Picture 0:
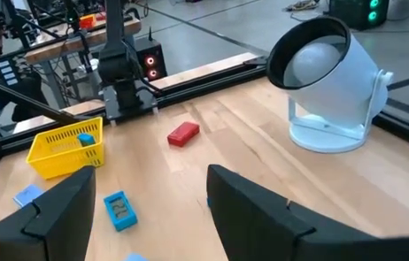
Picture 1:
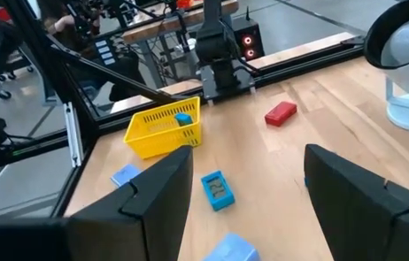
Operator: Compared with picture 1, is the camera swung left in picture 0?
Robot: No
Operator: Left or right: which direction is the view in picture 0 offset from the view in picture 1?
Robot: Right
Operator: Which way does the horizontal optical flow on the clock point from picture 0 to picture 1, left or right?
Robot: Right
